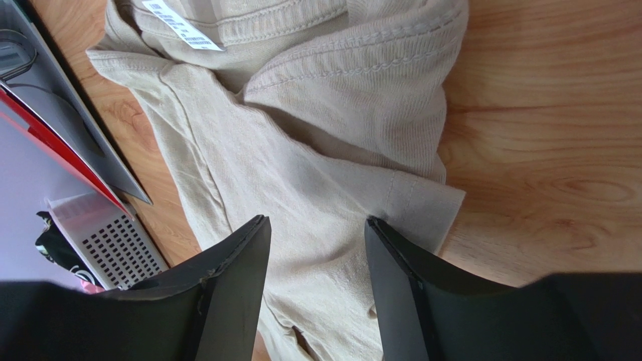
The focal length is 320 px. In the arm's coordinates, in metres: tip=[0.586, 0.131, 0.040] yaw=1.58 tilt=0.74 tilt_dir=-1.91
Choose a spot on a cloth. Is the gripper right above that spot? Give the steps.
Cloth: at (297, 118)
Where the gripper would land: (329, 205)
Offset right in the image ≈ -0.018 m
Offset up in the image ≈ 0.040 m
Image right, in the arm's axes = (cos(yaw), sin(yaw)) = (cos(1.58), sin(1.58)) = (-0.009, 1.000)
Image up, in the arm's axes = (-sin(yaw), cos(yaw)) = (-1.000, -0.009)
Move = offset right × image right + offset up × image up = -0.018 × (-0.009, 1.000) + 0.040 × (-1.000, -0.009) = (-0.040, -0.018) m
Goal = tip + move = (0.586, 0.131) + (-0.040, -0.018) = (0.546, 0.113) m
Length of the move = √((-0.040)² + (-0.018)²) = 0.044 m
Lined up (within 0.02 m)? 0.044 ≥ 0.02, so no
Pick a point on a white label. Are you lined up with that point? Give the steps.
White label: at (192, 36)
Where the gripper would land: (329, 205)
Offset right in the image ≈ -0.084 m
Offset up in the image ≈ 0.065 m
Image right, in the arm's axes = (cos(yaw), sin(yaw)) = (cos(1.58), sin(1.58)) = (-0.009, 1.000)
Image up, in the arm's axes = (-sin(yaw), cos(yaw)) = (-1.000, -0.009)
Move = offset right × image right + offset up × image up = -0.084 × (-0.009, 1.000) + 0.065 × (-1.000, -0.009) = (-0.064, -0.085) m
Goal = tip + move = (0.586, 0.131) + (-0.064, -0.085) = (0.522, 0.046) m
Length of the move = √((-0.064)² + (-0.085)²) = 0.106 m
Lined up (within 0.02 m)? 0.106 ≥ 0.02, so no
